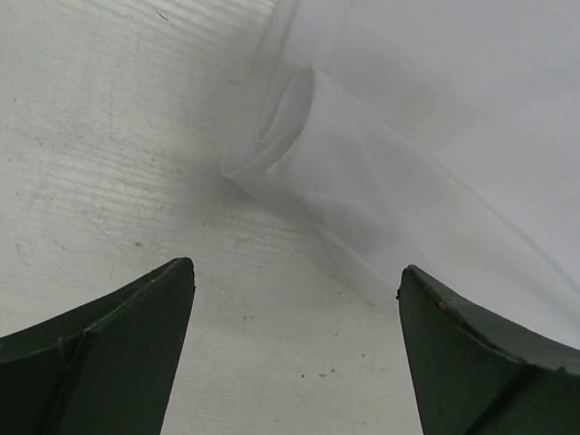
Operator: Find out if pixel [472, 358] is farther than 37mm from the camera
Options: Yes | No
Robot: Yes
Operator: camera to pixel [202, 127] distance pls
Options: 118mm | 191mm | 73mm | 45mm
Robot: 191mm
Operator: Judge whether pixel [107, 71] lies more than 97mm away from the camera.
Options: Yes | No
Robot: Yes
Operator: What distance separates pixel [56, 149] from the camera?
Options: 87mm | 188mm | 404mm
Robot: 188mm
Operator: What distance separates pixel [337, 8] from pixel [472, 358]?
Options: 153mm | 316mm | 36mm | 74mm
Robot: 153mm
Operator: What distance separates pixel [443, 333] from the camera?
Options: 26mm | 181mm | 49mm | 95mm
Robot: 95mm
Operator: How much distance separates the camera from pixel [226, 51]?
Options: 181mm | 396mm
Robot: 181mm
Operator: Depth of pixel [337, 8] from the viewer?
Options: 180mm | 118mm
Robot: 180mm
